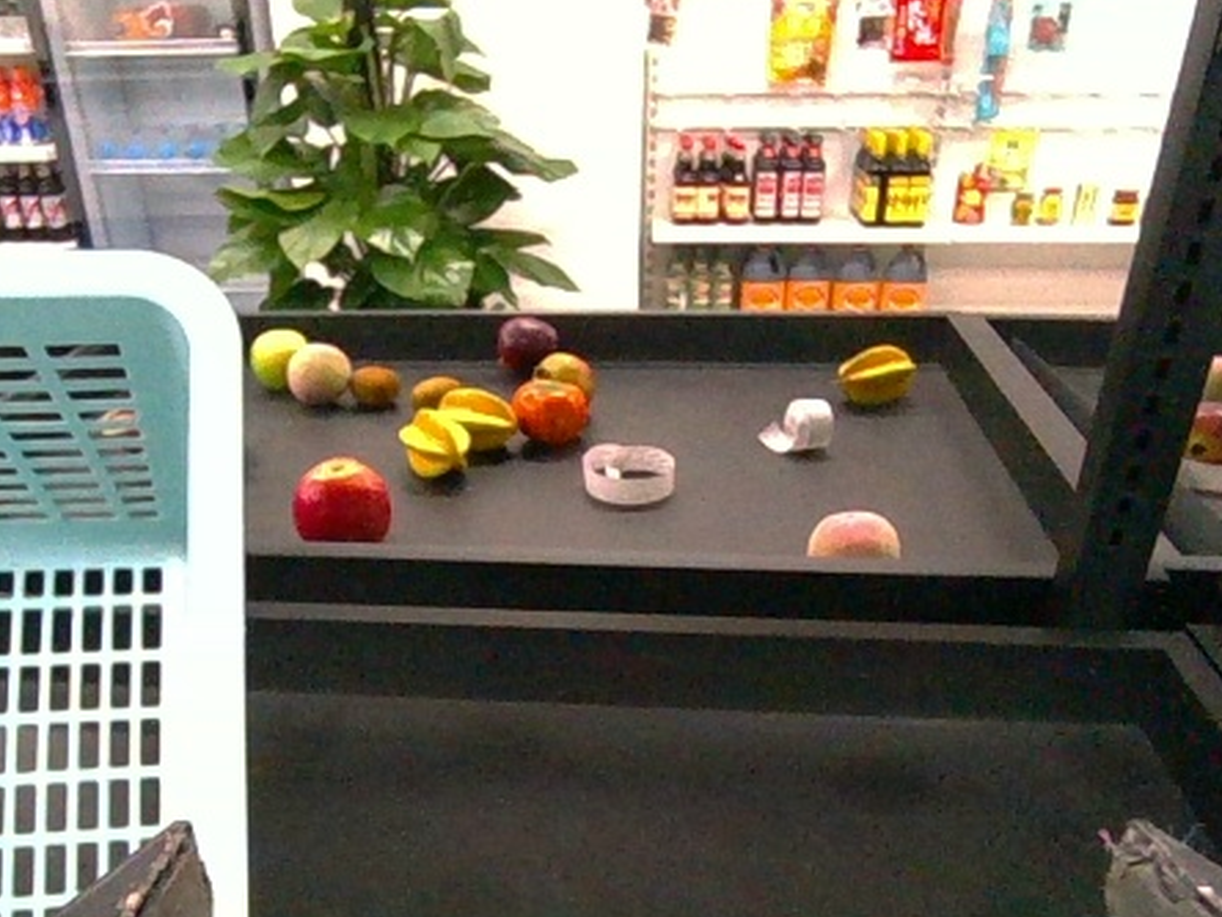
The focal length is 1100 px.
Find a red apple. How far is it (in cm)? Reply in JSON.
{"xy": [339, 494], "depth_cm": 106.3}
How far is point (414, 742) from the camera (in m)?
0.800
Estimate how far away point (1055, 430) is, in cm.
113.2
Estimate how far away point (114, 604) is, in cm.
49.1
